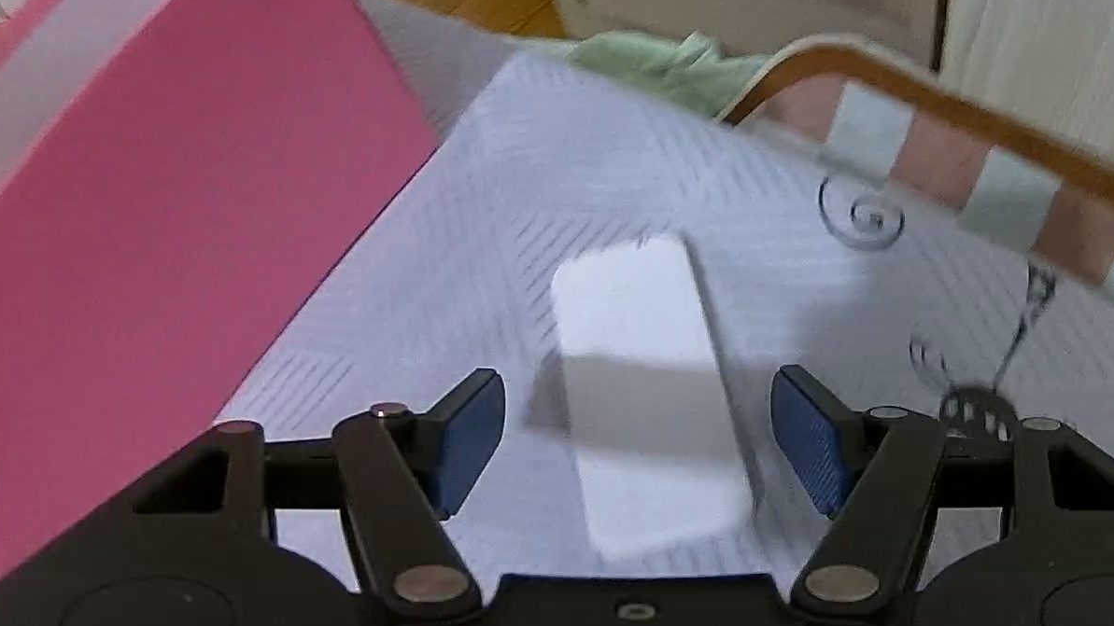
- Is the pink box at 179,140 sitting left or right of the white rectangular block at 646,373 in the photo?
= left
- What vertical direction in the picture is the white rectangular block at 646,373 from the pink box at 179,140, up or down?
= down
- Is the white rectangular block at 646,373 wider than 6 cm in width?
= No.
